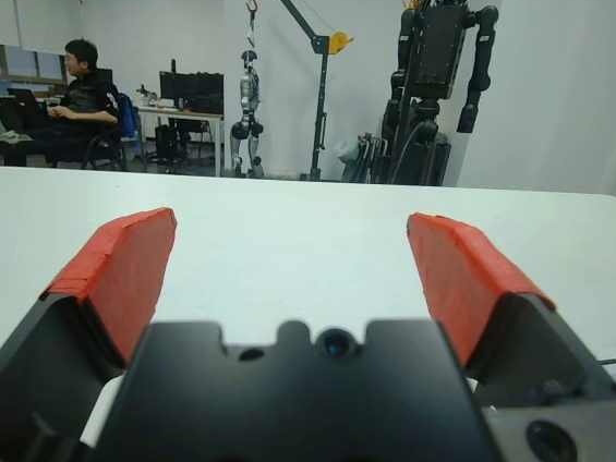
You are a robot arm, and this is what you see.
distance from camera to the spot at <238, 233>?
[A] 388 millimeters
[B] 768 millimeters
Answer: A
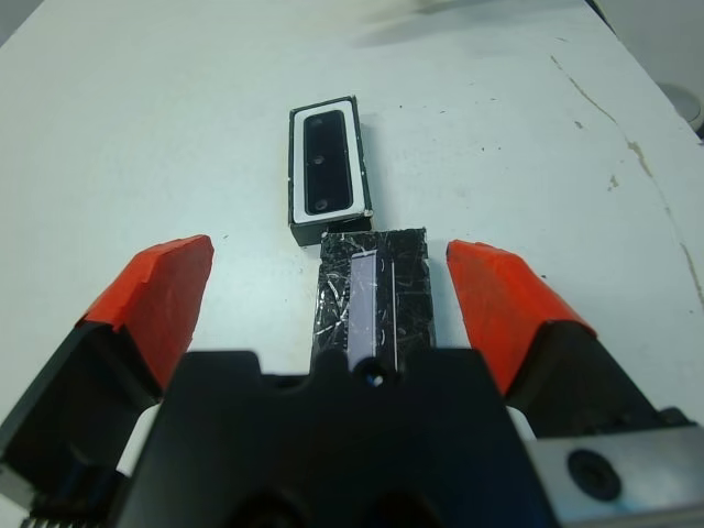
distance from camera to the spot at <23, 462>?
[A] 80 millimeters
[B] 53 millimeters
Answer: B
